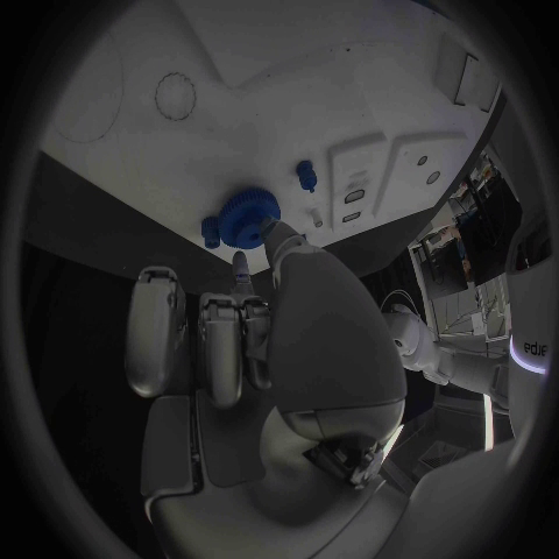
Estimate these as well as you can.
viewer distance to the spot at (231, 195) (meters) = 0.13
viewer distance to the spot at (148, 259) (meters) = 0.17
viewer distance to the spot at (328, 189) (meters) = 0.15
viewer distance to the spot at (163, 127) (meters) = 0.06
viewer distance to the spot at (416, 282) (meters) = 1.09
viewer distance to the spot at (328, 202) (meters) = 0.16
